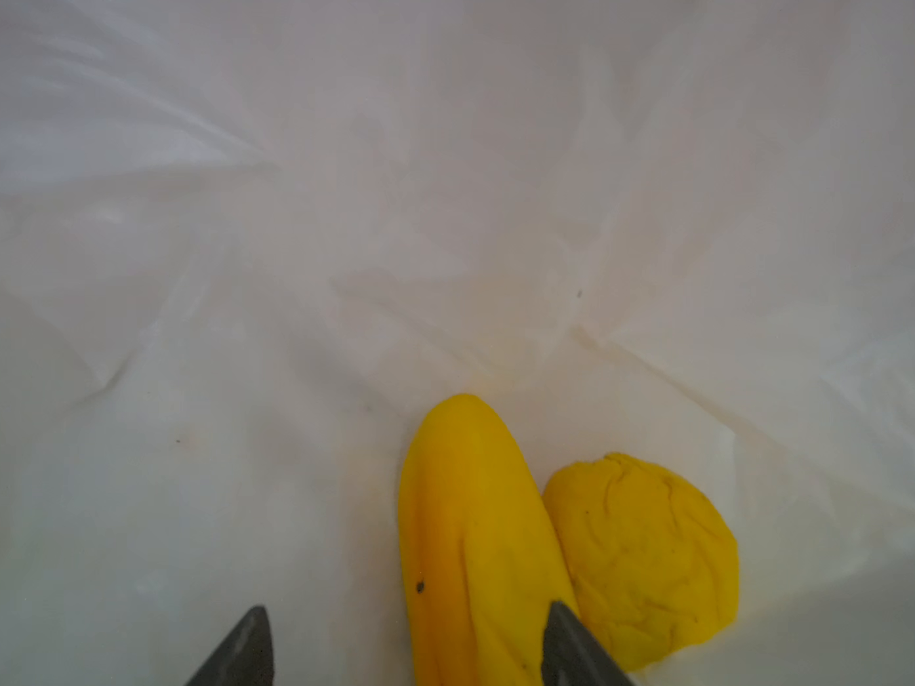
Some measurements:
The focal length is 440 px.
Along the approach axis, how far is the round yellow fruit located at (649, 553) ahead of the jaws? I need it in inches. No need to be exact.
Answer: About 2 in
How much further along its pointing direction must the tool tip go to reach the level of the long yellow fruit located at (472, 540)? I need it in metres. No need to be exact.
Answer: About 0.04 m
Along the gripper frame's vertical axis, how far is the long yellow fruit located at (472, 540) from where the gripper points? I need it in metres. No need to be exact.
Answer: 0.02 m down
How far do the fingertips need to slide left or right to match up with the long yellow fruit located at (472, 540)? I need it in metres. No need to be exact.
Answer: 0.02 m to the right
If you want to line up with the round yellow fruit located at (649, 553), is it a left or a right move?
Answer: Right
